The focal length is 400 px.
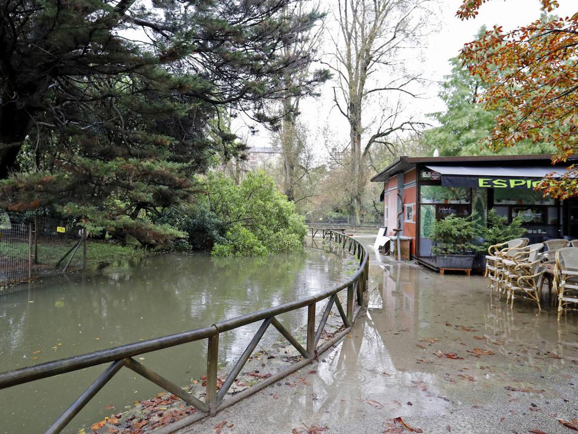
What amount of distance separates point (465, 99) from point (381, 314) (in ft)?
74.3

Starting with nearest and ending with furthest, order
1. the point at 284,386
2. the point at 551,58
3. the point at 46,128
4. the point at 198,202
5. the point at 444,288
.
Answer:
the point at 284,386 → the point at 551,58 → the point at 444,288 → the point at 46,128 → the point at 198,202

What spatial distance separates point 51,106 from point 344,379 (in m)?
9.42

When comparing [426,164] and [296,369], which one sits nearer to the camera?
[296,369]

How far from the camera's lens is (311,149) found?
3262 cm

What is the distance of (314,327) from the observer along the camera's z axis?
15.4ft

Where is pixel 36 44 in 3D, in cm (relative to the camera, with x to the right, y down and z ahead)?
(-511, -348, 785)

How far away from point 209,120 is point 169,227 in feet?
25.4

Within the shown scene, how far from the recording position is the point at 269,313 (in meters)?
4.19

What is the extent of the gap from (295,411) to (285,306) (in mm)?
1052

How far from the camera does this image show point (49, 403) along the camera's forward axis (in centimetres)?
421

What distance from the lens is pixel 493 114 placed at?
2369 centimetres

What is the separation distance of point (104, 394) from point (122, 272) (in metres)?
8.58

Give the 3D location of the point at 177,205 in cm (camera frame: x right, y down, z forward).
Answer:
(-351, -36, 1236)

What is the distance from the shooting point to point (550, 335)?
5862mm

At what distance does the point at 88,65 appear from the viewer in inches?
337

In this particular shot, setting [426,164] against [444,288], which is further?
[426,164]

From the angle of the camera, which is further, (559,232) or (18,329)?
(559,232)

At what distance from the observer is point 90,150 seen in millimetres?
10006

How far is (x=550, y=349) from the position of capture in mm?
5303

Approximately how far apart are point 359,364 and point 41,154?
12.1 meters

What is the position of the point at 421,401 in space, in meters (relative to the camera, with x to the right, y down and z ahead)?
(1.28, 1.78, 3.92)

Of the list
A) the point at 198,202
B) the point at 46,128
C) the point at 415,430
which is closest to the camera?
the point at 415,430
